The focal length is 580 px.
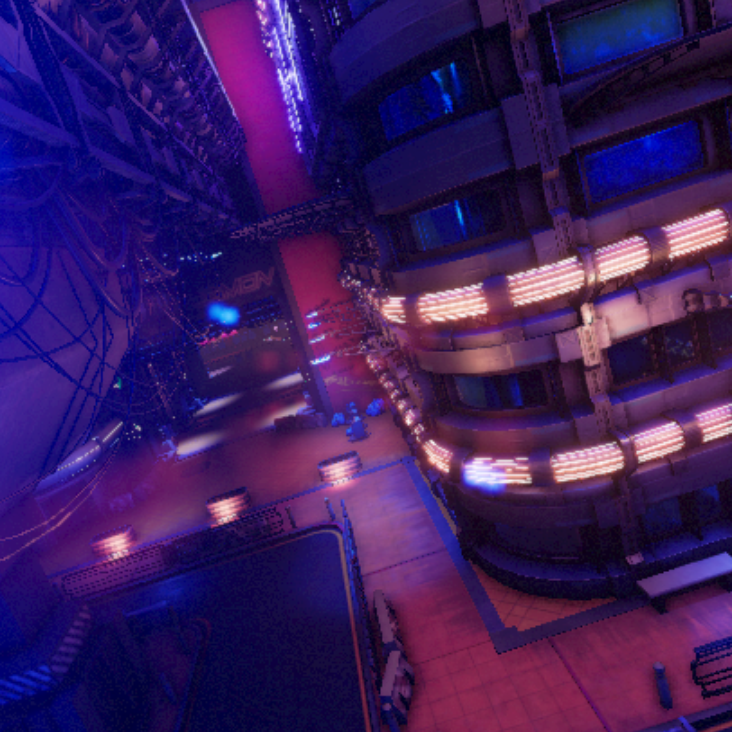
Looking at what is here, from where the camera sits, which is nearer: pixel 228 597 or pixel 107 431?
pixel 228 597

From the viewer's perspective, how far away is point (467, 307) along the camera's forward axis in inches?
559

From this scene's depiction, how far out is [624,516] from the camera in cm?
1537

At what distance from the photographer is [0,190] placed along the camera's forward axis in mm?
9976

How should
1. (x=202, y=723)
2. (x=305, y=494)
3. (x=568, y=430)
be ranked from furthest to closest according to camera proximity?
(x=305, y=494) > (x=202, y=723) > (x=568, y=430)

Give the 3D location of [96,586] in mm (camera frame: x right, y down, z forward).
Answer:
(-12524, 10272, 25753)

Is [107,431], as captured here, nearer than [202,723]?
No

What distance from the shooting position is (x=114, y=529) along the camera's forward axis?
2970cm

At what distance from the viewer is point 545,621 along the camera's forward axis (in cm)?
1595

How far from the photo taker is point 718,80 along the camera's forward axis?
543 inches

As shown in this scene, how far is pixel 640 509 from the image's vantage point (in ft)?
51.1

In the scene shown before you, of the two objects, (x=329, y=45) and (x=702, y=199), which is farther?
(x=329, y=45)

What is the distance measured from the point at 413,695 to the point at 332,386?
985 inches

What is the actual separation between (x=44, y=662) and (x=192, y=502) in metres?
18.2

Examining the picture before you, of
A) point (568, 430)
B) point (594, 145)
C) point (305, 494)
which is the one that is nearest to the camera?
point (594, 145)

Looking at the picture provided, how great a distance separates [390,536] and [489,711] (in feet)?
30.5

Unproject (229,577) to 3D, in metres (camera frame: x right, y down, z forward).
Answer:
(-5.71, 8.86, 23.47)

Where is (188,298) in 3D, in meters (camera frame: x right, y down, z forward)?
(-11.95, -4.45, 38.13)

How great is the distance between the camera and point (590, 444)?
48.8 feet

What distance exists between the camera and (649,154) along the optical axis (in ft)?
48.0

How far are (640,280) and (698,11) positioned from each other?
610 cm

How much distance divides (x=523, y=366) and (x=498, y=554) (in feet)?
21.5

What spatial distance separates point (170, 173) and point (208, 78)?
471 cm
